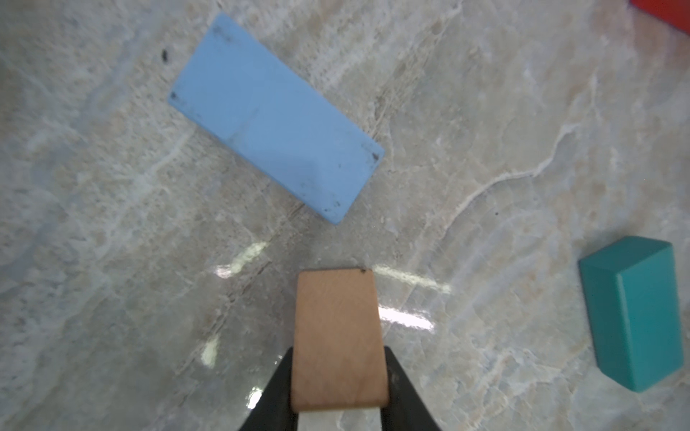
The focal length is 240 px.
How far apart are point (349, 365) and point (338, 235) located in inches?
1.63

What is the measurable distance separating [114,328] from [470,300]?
0.14 meters

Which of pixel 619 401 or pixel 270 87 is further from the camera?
pixel 619 401

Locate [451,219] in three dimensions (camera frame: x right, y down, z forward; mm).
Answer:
(47, 0, 101)

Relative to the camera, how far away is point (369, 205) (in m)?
0.10

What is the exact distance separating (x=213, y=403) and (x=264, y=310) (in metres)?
0.04

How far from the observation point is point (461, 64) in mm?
92

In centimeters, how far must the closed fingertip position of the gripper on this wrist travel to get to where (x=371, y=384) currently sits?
2.5

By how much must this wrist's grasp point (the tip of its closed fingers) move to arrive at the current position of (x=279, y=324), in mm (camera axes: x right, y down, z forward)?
(-24, -11, 1)

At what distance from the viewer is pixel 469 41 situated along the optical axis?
91 millimetres

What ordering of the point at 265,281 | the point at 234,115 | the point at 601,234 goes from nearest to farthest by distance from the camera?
1. the point at 234,115
2. the point at 265,281
3. the point at 601,234

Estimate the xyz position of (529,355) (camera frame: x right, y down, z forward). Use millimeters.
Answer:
(92, 61, 117)

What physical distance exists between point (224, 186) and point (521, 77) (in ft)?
0.40

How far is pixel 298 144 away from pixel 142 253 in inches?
2.63

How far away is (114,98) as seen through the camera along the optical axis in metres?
0.08

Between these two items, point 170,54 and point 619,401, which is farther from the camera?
point 619,401

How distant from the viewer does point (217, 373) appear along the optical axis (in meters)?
0.10

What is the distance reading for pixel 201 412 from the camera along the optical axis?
3.84 inches

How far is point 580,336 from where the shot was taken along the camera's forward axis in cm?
11.9

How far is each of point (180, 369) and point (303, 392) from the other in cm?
5.5

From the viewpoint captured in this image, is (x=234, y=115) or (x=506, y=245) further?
(x=506, y=245)

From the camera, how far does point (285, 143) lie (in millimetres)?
73

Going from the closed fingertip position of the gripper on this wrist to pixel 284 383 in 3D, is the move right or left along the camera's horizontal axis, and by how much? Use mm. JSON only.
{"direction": "left", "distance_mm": 17}

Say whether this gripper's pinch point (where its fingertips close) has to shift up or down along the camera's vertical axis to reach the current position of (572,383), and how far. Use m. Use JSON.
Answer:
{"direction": "down", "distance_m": 0.028}

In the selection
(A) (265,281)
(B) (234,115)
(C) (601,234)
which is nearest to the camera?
(B) (234,115)

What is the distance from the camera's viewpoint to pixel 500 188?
4.01 inches

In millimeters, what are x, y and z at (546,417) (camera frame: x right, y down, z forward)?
(107, 95, 124)
